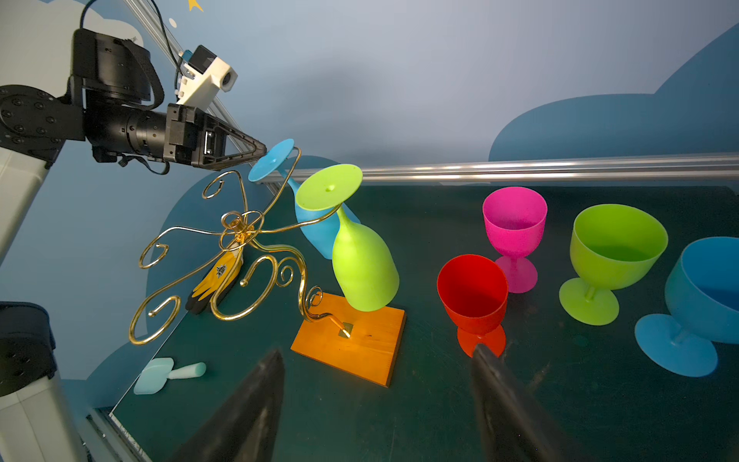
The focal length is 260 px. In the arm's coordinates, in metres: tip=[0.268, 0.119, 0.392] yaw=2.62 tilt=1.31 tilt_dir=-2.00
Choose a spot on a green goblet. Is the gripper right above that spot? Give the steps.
Green goblet: pixel (619, 238)
Where the gripper would land: below the image
Gap right in the image ≈ 0.260 m
Gap up in the image ≈ 0.191 m
Image right, in the arm's axes = (cos(yaw), sin(yaw)) = (cos(2.62), sin(2.62)) = (-0.867, 0.498)
Image up, in the arm's axes = (-sin(yaw), cos(yaw)) = (-0.498, -0.867)
Move = gap right × image right + gap up × image up = 0.260 × (-0.867, 0.498) + 0.191 × (-0.498, -0.867) = (-0.321, -0.036) m
Goal = tip + move = (0.268, 0.119) + (-0.321, -0.036) = (-0.053, 0.083) m
Length of the move = √((-0.321)² + (-0.036)²) = 0.323 m
Lined up (within 0.02 m)? 0.323 ≥ 0.02, so no
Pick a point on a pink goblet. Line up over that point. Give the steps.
Pink goblet: pixel (514, 209)
Where the gripper would land: below the image
Gap right in the image ≈ 0.160 m
Gap up in the image ≈ 0.273 m
Image right, in the arm's axes = (cos(yaw), sin(yaw)) = (cos(2.62), sin(2.62)) = (-0.867, 0.498)
Image up, in the arm's axes = (-sin(yaw), cos(yaw)) = (-0.498, -0.867)
Move = gap right × image right + gap up × image up = 0.160 × (-0.867, 0.498) + 0.273 × (-0.498, -0.867) = (-0.275, -0.157) m
Goal = tip + move = (0.268, 0.119) + (-0.275, -0.157) = (-0.007, -0.038) m
Length of the move = √((-0.275)² + (-0.157)²) = 0.317 m
Lined up before moving (within 0.02 m)? 0.317 ≥ 0.02, so no
